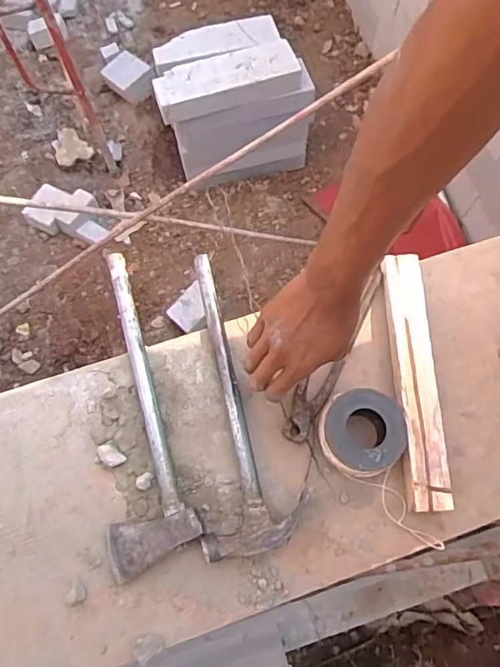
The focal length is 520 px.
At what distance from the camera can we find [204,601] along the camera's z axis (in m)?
0.528

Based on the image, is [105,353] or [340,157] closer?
[105,353]

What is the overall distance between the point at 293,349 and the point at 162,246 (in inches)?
81.23

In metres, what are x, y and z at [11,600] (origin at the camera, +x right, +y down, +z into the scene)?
(-0.239, 0.268, 0.523)

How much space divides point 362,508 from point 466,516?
10.5 cm

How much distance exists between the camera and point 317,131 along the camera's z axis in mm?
2749

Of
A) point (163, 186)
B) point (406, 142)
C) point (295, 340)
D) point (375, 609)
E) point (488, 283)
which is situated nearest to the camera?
point (406, 142)

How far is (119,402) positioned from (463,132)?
1.419 feet

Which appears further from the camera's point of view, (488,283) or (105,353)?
(105,353)

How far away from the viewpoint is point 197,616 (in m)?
0.522

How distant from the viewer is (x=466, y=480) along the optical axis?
56.7 centimetres

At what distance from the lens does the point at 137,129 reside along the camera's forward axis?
273.3cm

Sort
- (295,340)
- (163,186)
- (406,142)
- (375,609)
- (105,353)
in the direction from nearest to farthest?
(406,142)
(295,340)
(375,609)
(105,353)
(163,186)

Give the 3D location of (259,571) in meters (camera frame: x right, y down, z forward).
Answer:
(0.009, 0.242, 0.530)

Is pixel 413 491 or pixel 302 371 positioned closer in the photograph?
pixel 302 371

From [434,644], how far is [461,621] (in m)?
0.175

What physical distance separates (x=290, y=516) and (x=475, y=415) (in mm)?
238

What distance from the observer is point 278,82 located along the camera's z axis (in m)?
2.173

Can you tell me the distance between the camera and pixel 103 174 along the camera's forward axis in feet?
8.940

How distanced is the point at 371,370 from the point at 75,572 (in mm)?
384

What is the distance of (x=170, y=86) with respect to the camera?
209.5cm

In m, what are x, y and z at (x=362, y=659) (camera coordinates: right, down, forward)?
(0.441, 1.275, 2.042)

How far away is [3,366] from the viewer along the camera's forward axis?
2.421m
